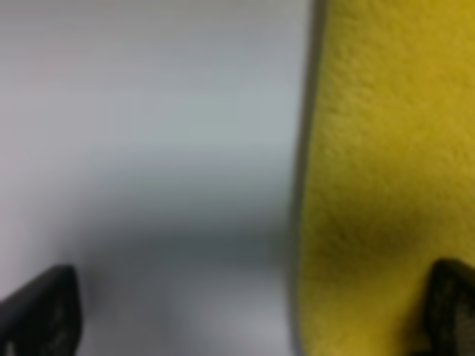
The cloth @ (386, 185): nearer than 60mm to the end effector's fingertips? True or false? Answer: true
